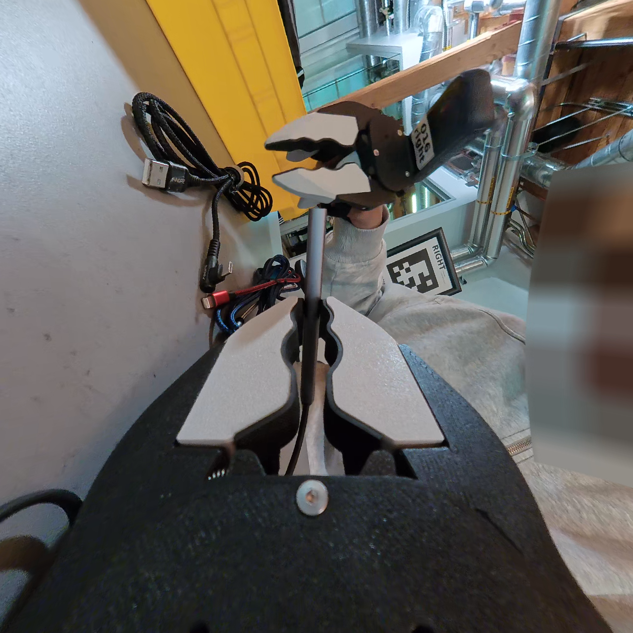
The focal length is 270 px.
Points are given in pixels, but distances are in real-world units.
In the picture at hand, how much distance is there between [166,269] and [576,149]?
393.5cm

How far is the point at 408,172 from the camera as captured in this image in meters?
0.272

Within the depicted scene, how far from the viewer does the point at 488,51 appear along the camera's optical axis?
2.246 m

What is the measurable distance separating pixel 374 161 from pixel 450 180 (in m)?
3.922

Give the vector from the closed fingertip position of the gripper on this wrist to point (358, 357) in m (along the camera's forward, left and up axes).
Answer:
(-0.057, -0.016, -0.023)

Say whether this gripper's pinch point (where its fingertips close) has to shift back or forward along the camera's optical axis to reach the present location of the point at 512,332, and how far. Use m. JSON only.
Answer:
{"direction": "forward", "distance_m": 0.211}

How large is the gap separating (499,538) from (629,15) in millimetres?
3226

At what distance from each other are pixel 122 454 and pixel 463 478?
2.99 inches

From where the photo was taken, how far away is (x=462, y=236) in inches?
130.16

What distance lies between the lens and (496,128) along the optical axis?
7.386 feet

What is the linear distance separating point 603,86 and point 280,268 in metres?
3.711

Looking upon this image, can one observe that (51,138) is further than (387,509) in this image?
Yes

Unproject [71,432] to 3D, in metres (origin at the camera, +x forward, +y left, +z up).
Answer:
(0.068, 0.062, -0.029)

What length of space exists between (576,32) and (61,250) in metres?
3.488

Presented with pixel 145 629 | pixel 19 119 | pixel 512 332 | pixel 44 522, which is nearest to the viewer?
pixel 145 629

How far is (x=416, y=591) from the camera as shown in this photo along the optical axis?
3.9 centimetres

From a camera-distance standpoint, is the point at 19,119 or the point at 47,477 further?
the point at 19,119

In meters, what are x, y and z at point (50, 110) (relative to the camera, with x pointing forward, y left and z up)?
(0.093, 0.094, 0.072)

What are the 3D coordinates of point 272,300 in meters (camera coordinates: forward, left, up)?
(0.214, 0.036, 0.013)

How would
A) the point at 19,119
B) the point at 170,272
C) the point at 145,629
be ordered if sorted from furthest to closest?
the point at 170,272 > the point at 19,119 > the point at 145,629

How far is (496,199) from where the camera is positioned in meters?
2.537

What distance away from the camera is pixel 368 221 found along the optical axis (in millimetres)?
336

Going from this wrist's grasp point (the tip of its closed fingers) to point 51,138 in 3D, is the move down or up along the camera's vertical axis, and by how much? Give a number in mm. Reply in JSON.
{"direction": "up", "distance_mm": 51}

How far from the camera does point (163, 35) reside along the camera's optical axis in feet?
0.766

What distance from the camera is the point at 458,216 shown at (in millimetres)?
3128

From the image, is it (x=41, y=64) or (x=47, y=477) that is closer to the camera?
(x=47, y=477)

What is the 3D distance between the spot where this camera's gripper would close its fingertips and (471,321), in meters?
0.324
